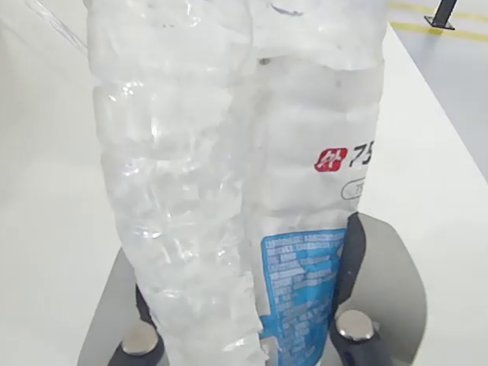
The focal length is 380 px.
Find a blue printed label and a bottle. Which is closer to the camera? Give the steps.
Blue printed label: at (300, 262), depth ≈ 9.1 cm
Bottle: at (237, 9), depth ≈ 6.8 cm
Depths: 6.8 < 9.1
Closer to the camera: bottle
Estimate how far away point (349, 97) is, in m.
0.078
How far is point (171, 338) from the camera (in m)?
0.098
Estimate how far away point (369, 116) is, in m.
0.083
